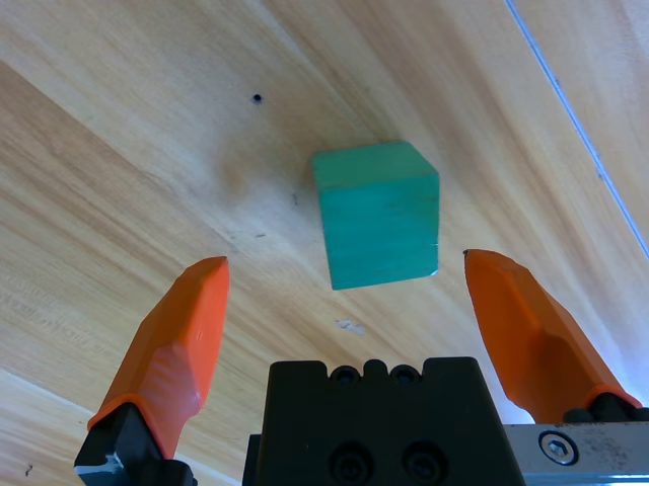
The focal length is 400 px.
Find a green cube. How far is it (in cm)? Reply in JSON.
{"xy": [376, 214], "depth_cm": 13.4}
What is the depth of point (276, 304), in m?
0.199
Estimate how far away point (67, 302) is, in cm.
18.8
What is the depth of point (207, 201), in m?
0.169
